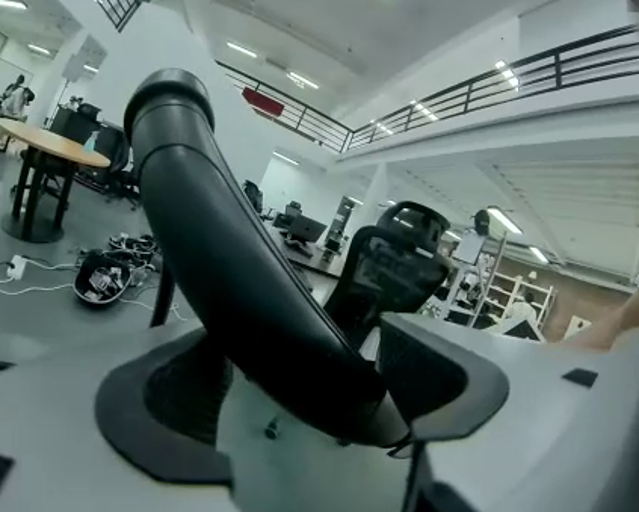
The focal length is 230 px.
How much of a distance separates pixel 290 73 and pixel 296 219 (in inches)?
311.17

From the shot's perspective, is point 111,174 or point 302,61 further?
point 302,61

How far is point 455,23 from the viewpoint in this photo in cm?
247.8

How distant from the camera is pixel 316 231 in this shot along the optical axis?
2019 millimetres

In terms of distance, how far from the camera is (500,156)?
6.386ft

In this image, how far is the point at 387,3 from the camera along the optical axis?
110.09 inches

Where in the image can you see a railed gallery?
(552,68)

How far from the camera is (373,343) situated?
980 millimetres

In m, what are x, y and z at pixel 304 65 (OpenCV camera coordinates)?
(-0.462, -6.422, 6.066)

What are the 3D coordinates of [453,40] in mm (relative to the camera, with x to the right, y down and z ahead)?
(2761, -4028, 2857)

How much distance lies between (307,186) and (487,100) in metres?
5.634

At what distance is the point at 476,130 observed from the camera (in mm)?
2078

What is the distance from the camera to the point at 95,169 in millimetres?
2443

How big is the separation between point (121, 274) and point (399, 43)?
21.071 ft

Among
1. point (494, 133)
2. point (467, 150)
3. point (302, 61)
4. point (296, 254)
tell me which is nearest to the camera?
point (296, 254)

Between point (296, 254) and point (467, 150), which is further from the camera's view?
point (467, 150)

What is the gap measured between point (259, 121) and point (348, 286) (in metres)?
4.061

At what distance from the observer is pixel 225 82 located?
3194 mm
